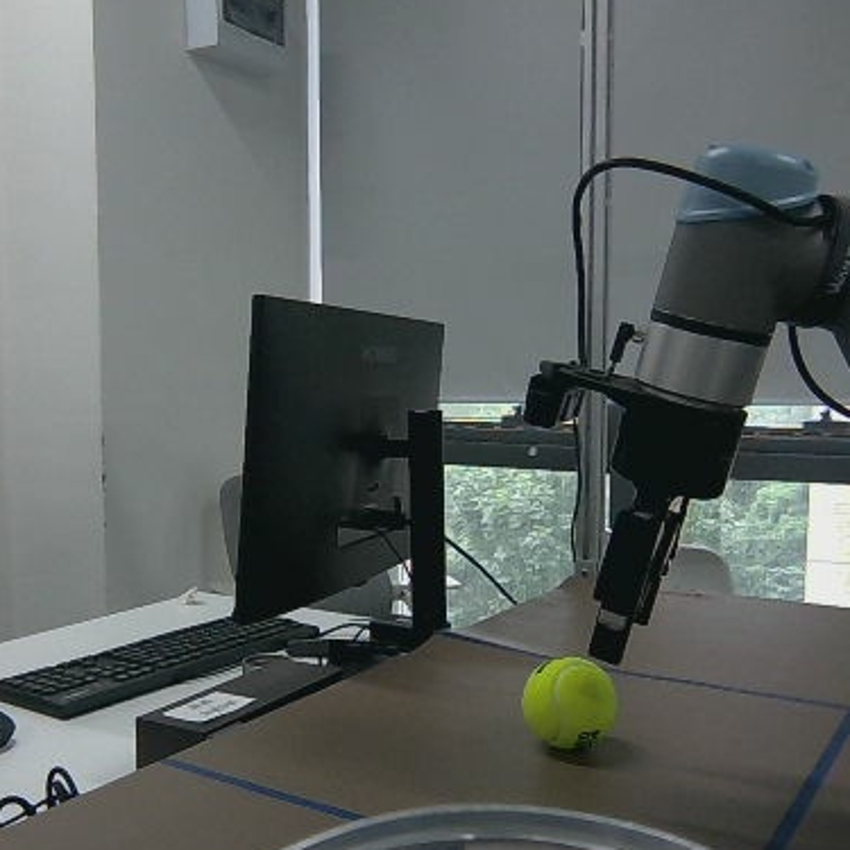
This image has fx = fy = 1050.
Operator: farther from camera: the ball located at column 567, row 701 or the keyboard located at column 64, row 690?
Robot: keyboard
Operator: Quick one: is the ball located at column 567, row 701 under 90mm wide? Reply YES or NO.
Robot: YES
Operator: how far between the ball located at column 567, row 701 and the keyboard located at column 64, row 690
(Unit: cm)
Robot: 65.2
